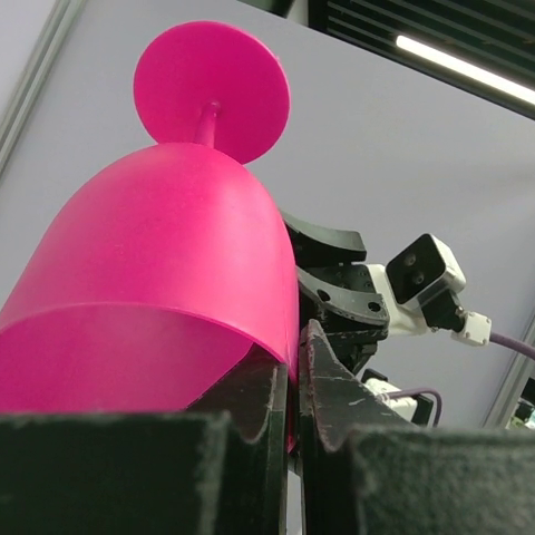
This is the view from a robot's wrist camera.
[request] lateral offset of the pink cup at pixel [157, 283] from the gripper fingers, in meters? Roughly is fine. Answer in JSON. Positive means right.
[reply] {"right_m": -0.03}
